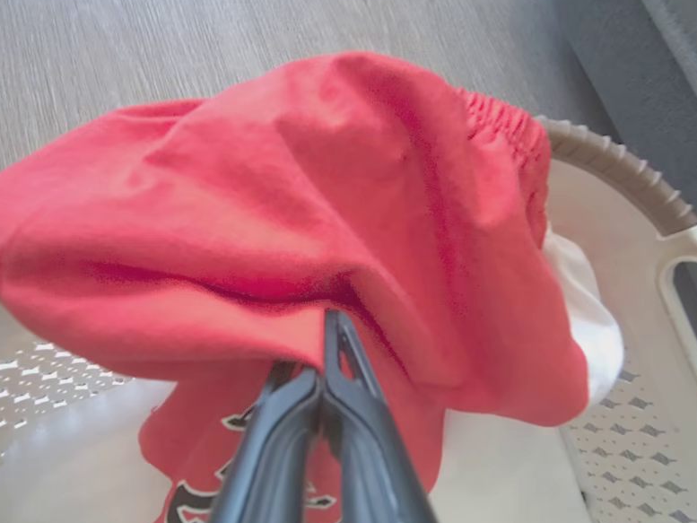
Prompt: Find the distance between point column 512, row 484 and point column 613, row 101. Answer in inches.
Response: They're about 9.3 in apart.

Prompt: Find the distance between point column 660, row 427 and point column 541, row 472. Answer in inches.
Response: They're about 3.0 in apart.

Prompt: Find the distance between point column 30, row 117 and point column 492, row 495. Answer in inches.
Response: They're about 14.9 in apart.

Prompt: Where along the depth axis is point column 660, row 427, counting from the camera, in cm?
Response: Depth: 17.6 cm.

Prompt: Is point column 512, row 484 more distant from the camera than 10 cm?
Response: Yes.

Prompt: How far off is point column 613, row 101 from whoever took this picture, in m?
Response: Somewhere near 0.274 m.

